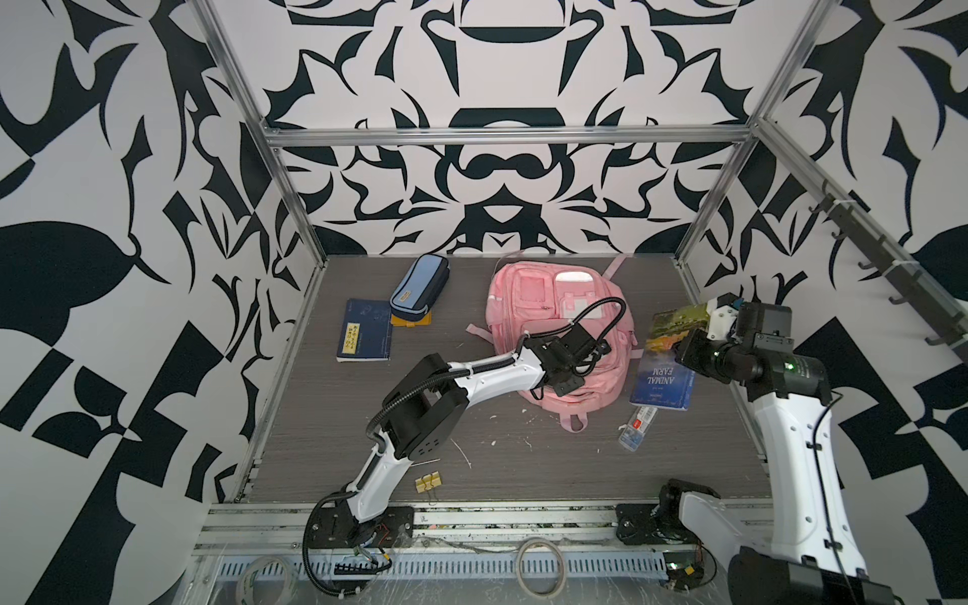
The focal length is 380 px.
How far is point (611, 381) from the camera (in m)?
0.889
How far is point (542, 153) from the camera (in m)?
1.022
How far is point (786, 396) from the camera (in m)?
0.460
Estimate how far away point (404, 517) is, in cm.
76.0
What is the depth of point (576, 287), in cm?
108.7
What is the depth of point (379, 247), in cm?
126.9
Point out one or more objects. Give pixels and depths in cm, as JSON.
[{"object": "small yellow wooden block", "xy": [424, 483], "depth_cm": 78.8}]
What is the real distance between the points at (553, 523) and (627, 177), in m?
0.893
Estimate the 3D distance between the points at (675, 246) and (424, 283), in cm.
83.8
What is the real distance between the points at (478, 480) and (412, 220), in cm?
76.0
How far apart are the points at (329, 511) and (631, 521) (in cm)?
60.1
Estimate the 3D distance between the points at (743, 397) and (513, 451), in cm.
62.4
